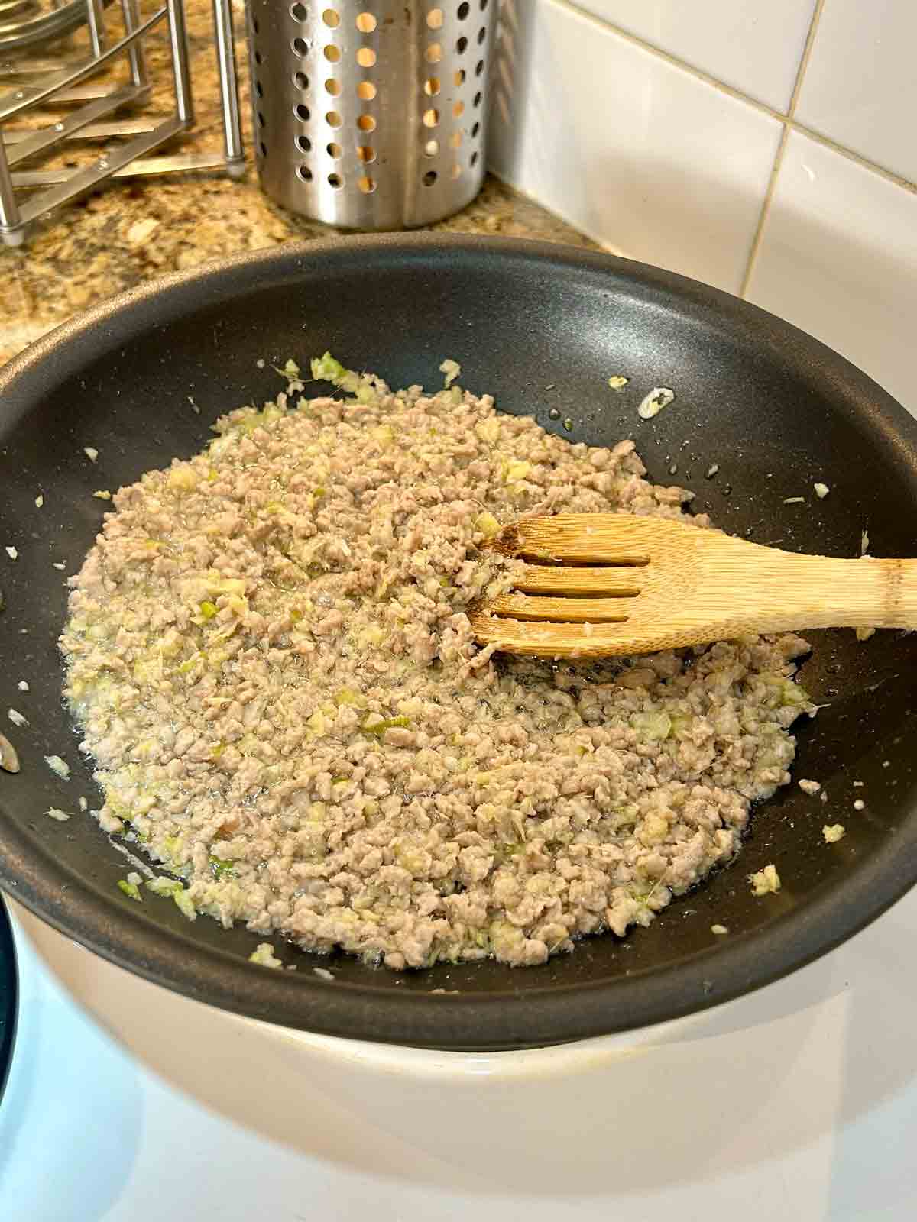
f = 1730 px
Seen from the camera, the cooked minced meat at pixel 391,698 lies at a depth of 0.494 metres.
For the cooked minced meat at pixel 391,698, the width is 0.200 metres.
